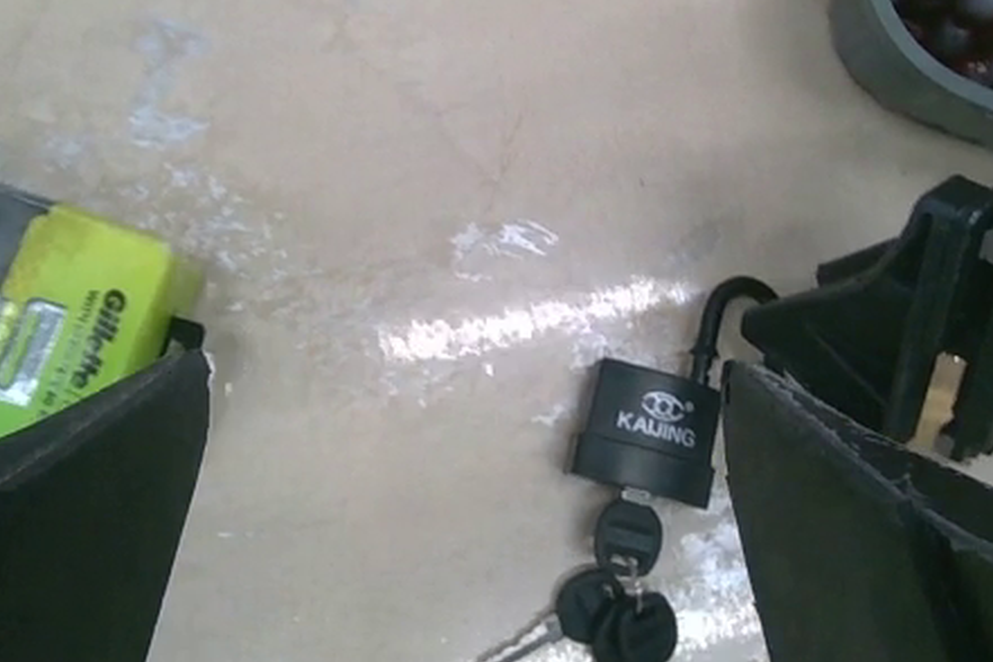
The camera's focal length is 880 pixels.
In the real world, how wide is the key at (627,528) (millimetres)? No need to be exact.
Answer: 27 mm
